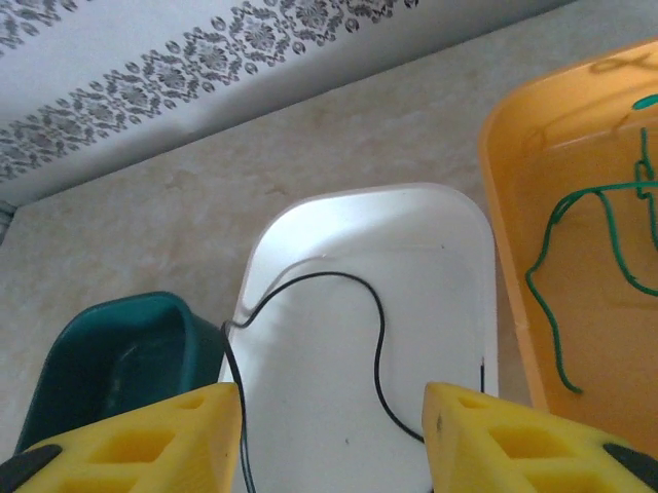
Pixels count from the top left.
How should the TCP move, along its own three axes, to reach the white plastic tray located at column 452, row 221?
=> Right by 3.1 inches, down by 0.9 inches, forward by 6.8 inches.
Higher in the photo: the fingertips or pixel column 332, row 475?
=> The fingertips.
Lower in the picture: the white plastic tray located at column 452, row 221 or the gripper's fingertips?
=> The gripper's fingertips.
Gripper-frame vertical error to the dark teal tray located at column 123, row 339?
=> Down by 6.5 inches.
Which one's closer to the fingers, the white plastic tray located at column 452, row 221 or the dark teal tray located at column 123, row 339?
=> The white plastic tray.
